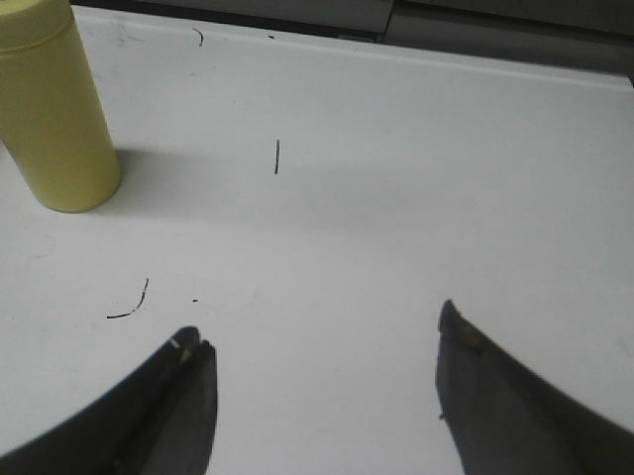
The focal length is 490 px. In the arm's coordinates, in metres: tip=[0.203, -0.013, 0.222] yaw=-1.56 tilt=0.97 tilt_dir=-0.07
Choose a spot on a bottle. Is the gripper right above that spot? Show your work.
Bottle: pixel (53, 129)
Going straight down, the gripper lands: below the image
Offset right in the image ≈ -0.146 m
Offset up in the image ≈ 0.176 m
Image right, in the arm's axes = (cos(yaw), sin(yaw)) = (cos(-1.56), sin(-1.56)) = (0.011, -1.000)
Image up, in the arm's axes = (-sin(yaw), cos(yaw)) = (1.000, 0.011)
Move = offset right · image right + offset up · image up = -0.146 · (0.011, -1.000) + 0.176 · (1.000, 0.011) = (0.174, 0.148) m
Target = tip + move = (0.203, -0.013) + (0.174, 0.148) = (0.377, 0.135) m
Distance to move = √(0.174² + 0.148²) = 0.228 m
Lined up (within 0.02 m)? 0.228 ≥ 0.02, so no
